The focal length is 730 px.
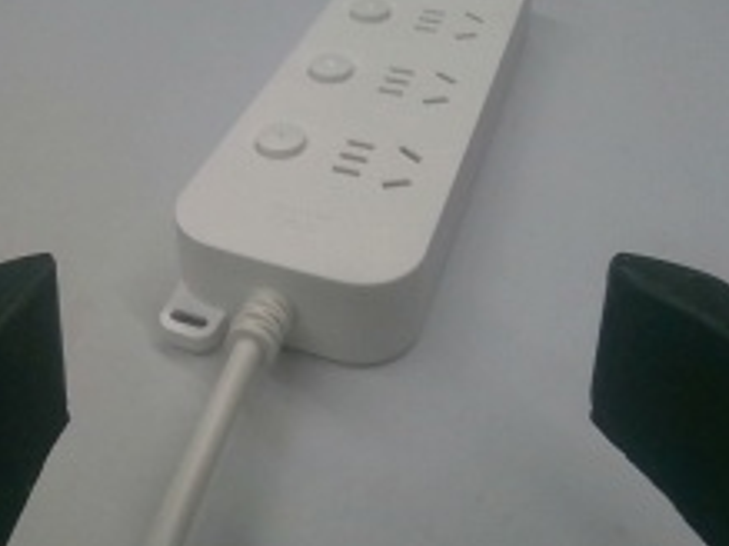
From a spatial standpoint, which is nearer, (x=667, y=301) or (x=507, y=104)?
(x=667, y=301)

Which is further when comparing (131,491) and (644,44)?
(644,44)

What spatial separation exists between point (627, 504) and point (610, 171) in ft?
0.40

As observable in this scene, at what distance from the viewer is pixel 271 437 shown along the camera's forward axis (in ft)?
0.58

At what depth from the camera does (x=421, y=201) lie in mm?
192

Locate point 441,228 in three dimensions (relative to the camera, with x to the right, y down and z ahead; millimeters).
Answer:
(19, -12, 191)

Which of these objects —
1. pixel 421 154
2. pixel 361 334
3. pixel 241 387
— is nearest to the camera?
pixel 241 387

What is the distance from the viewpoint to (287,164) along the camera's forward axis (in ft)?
0.66

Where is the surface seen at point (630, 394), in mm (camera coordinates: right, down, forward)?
(32, 15, 95)

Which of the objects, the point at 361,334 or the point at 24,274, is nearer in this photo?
the point at 24,274

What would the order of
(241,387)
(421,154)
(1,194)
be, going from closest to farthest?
(241,387), (421,154), (1,194)

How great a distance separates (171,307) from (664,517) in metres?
0.13

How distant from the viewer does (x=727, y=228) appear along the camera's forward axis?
0.797 feet

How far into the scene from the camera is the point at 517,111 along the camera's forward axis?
11.11 inches

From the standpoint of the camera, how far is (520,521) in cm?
16.9

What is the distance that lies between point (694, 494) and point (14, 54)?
307 millimetres

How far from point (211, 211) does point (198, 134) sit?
0.285 feet

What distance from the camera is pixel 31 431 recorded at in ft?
0.26

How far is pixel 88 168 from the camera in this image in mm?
245

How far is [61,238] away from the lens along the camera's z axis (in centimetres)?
22.0

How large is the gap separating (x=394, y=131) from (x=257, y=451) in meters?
0.10

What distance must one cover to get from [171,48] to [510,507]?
0.23 meters

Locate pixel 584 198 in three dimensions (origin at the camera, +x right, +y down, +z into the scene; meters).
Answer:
(0.070, -0.025, 0.249)
